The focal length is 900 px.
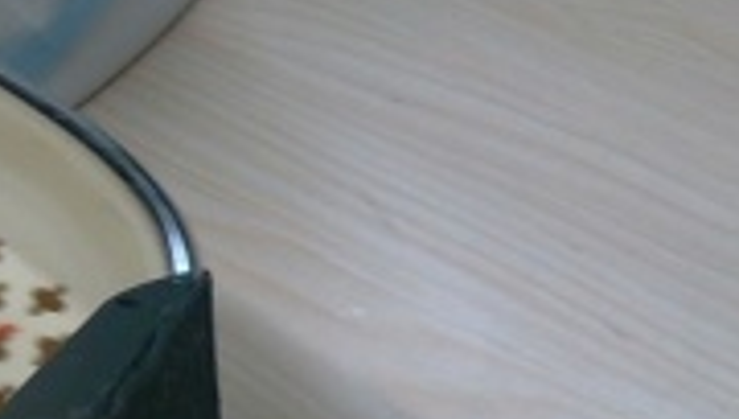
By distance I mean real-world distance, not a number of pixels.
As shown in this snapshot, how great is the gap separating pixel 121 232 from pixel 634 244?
19.1 cm

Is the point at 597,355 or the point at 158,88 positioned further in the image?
the point at 158,88

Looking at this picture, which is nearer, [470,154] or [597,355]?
[597,355]

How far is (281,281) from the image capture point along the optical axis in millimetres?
291

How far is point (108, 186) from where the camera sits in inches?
5.79

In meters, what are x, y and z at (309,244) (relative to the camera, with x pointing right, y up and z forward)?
(-0.019, -0.012, 0.299)

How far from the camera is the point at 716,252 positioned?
0.286m

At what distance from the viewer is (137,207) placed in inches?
5.56

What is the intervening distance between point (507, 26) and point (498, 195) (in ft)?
0.302

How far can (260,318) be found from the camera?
28.2 centimetres

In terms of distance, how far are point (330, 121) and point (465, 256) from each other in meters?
0.081

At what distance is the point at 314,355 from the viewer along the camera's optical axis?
0.271 m

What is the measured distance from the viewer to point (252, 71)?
0.358m

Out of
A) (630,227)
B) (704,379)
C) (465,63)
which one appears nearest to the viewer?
(704,379)

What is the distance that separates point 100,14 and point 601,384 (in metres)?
0.215

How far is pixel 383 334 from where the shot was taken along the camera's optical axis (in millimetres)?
274

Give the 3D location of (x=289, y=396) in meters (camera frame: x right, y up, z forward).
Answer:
(-0.023, -0.055, 0.263)

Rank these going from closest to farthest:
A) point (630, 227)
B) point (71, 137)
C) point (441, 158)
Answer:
point (71, 137)
point (630, 227)
point (441, 158)

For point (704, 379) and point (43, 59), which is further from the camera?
point (43, 59)

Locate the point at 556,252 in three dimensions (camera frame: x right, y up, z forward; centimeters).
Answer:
(6.2, -1.4, 29.0)

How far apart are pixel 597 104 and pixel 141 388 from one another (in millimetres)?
285

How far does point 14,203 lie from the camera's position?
0.173 meters

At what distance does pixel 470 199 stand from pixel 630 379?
8.5 centimetres
